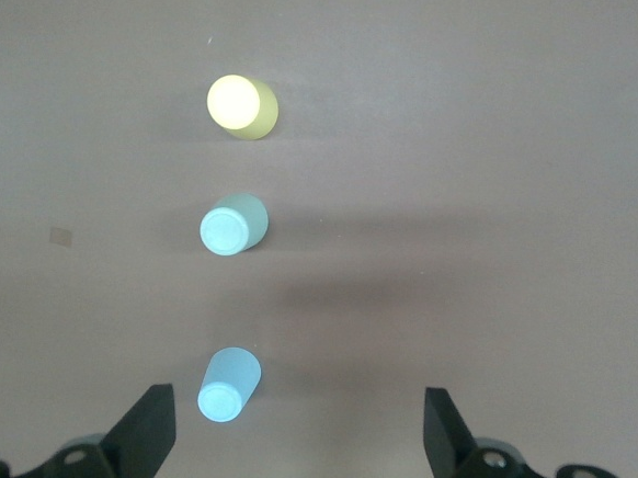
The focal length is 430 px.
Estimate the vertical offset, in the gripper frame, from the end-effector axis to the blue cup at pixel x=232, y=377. Down: 15.5 cm
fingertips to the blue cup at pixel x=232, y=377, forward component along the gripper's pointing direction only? 36.2 cm
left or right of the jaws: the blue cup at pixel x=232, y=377 Left
